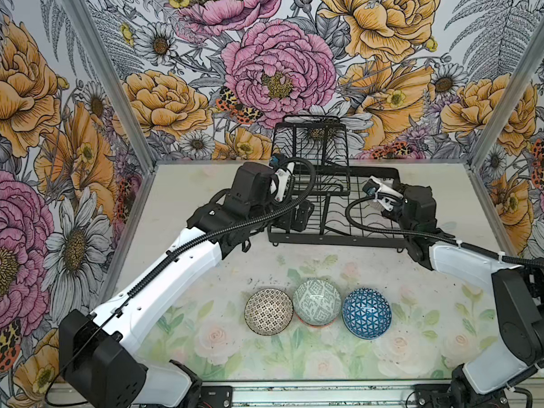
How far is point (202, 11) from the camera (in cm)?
88.2
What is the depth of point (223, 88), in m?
1.051
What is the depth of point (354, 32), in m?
0.925
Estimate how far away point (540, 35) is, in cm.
90.8
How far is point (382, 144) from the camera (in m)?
1.228
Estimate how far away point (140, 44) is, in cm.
94.1
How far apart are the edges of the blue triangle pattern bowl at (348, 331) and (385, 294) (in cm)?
12.7
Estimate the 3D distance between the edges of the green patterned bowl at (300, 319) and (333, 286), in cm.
11.6
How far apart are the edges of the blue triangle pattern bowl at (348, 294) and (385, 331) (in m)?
0.119
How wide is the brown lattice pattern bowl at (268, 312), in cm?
11.9
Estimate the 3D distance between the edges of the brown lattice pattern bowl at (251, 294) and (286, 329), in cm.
12.2
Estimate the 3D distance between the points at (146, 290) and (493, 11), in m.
1.022
